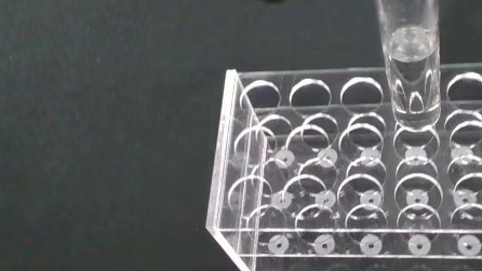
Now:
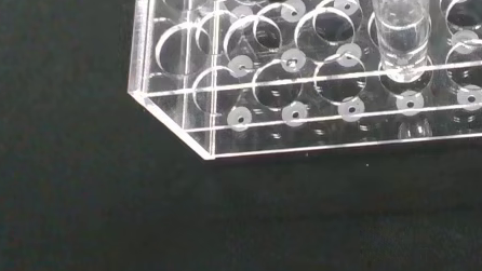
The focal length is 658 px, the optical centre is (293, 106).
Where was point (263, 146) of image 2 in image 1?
[295, 269]
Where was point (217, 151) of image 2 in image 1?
[257, 270]
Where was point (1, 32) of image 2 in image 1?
[83, 150]
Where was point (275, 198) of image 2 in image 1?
out of view
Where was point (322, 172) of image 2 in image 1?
out of view
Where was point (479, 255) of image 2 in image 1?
out of view
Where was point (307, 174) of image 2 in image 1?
out of view
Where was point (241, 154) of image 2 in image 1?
out of view
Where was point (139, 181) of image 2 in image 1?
out of view
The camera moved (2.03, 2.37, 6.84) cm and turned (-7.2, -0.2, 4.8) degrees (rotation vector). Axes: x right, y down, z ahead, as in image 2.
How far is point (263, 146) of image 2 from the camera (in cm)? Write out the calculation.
In image 1: (295, 269)
Lens distortion: small
Corrected for the turn = (295, 269) rotated by (7.2, 0.2, -4.8) degrees = (307, 183)
Disparity in x = 307 - 263 = 44 px
Pixels from centre = 307 - 293 = 14 px
Depth = (focal length × move right - pixels from centre × move ahead) / disparity = (658 × 2.03 - 14 × 6.84) / 44 = (1335.74 - 95.76) / 44 = 1239.98 / 44 = 28.2 cm
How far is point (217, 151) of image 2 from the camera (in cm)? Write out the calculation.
In image 1: (257, 270)
Lens distortion: small
Corrected for the turn = (257, 270) rotated by (7.2, 0.2, -4.8) degrees = (270, 187)
Disparity in x = 270 - 217 = 53 px
Pixels from centre = 270 - 293 = -23 px
Depth = (focal length × move right - pixels from centre × move ahead) / disparity = (658 × 2.03 - (-23) × 6.84) / 53 = (1335.74 - (-157.32)) / 53 = 1493.06 / 53 = 28.2 cm
